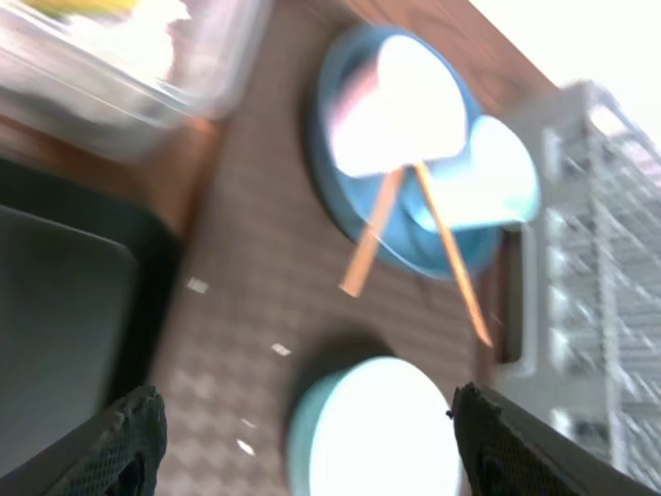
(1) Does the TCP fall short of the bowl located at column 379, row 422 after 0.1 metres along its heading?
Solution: yes
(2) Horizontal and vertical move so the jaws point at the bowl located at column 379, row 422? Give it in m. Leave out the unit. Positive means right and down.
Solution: [+0.051, +0.172]
